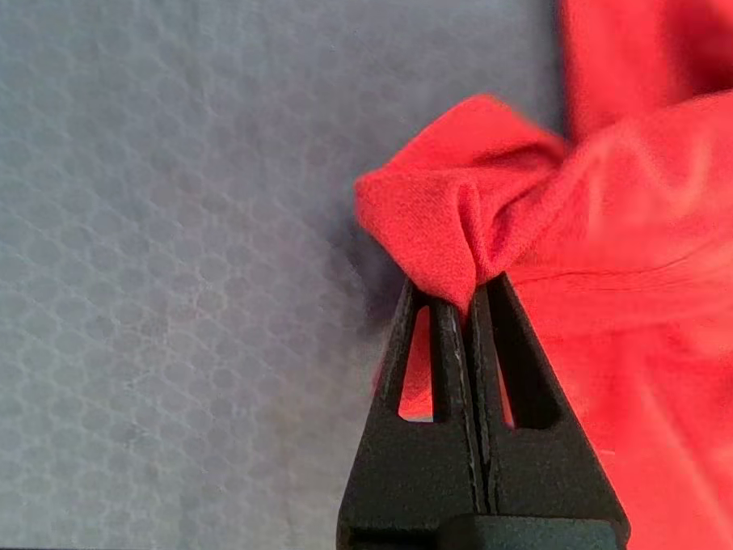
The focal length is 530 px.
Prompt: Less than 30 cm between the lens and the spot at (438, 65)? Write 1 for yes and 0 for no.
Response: 1

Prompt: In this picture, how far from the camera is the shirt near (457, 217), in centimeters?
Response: 10.7 cm

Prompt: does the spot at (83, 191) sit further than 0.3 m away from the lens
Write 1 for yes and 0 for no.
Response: 0

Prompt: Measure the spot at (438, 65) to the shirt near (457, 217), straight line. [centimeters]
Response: 6.3 cm

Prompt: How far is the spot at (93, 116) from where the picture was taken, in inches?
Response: 5.2 in

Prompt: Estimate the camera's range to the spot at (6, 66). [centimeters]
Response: 12.7 cm

